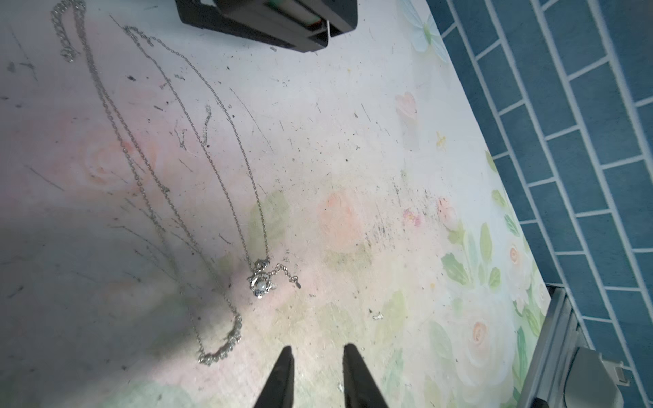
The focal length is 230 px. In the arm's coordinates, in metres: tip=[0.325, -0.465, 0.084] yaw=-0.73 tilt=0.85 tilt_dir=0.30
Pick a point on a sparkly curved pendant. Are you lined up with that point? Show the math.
Sparkly curved pendant: at (222, 347)
Going straight down, the gripper lands at: (267, 321)
Gap right in the picture ≈ -0.026 m
Gap up in the picture ≈ -0.011 m
Picture right, in the arm's axes = (cos(yaw), sin(yaw)) = (cos(-0.73), sin(-0.73)) = (0.745, -0.667)
Picture up, in the arm's axes = (-sin(yaw), cos(yaw)) = (0.667, 0.745)
Move = gap right × picture right + gap up × picture up = -0.026 × (0.745, -0.667) + (-0.011) × (0.667, 0.745) = (-0.027, 0.009) m
Target = tip + move = (0.325, -0.465) + (-0.027, 0.009) = (0.298, -0.456) m
Distance to move = √((-0.027)² + 0.009²) = 0.028 m
Lined up (within 0.02 m)? 0.028 ≥ 0.02, so no
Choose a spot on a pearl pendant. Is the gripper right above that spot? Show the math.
Pearl pendant: at (259, 283)
Going straight down, the gripper lands at: (267, 321)
Gap right in the picture ≈ -0.007 m
Gap up in the picture ≈ 0.022 m
Picture right, in the arm's axes = (cos(yaw), sin(yaw)) = (cos(-0.73), sin(-0.73)) = (0.745, -0.667)
Picture up, in the arm's axes = (-sin(yaw), cos(yaw)) = (0.667, 0.745)
Move = gap right × picture right + gap up × picture up = -0.007 × (0.745, -0.667) + 0.022 × (0.667, 0.745) = (0.009, 0.021) m
Target = tip + move = (0.325, -0.465) + (0.009, 0.021) = (0.334, -0.444) m
Distance to move = √(0.009² + 0.021²) = 0.023 m
Lined up (within 0.02 m)? 0.023 ≥ 0.02, so no
